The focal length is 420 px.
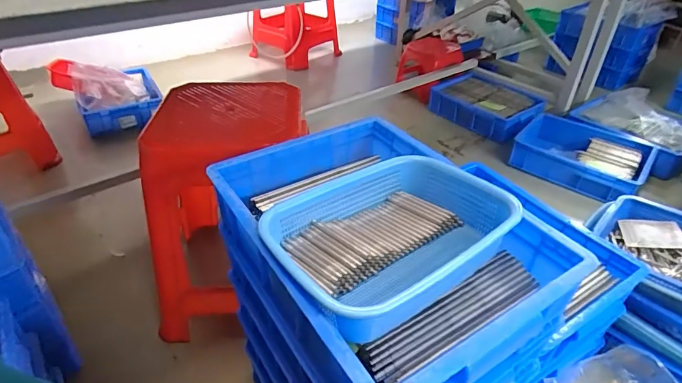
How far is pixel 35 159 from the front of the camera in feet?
4.545

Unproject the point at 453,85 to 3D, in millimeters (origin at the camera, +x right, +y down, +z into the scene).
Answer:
(526, -495, 1966)

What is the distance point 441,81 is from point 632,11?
1.153 m

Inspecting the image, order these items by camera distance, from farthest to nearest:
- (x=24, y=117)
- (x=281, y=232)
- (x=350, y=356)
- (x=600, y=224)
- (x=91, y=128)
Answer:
(x=91, y=128)
(x=24, y=117)
(x=600, y=224)
(x=281, y=232)
(x=350, y=356)

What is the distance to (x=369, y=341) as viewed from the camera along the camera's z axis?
0.429 metres

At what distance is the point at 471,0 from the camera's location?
7.982 feet

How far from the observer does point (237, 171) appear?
61.1 cm

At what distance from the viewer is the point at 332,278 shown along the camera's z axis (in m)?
0.471

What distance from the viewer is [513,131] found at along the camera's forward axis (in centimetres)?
163.7

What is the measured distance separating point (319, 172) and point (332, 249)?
0.219 m

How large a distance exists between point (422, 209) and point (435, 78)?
4.880ft

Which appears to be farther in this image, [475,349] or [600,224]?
[600,224]

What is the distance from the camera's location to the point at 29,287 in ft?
2.390

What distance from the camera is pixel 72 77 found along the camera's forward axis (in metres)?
1.535

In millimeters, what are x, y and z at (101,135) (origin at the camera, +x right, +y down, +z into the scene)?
(-942, -220, 1650)

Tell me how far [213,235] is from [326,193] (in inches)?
29.12

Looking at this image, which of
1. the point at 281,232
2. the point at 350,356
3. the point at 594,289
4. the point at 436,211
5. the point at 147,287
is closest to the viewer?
the point at 350,356

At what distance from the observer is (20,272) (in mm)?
684

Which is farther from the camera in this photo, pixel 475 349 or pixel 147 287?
pixel 147 287

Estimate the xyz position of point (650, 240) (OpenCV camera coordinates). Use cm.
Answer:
(64.2, 10.1, 87.1)

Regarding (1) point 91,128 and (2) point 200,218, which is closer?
(2) point 200,218

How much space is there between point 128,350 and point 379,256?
866 millimetres

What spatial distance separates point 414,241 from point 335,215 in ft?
0.364
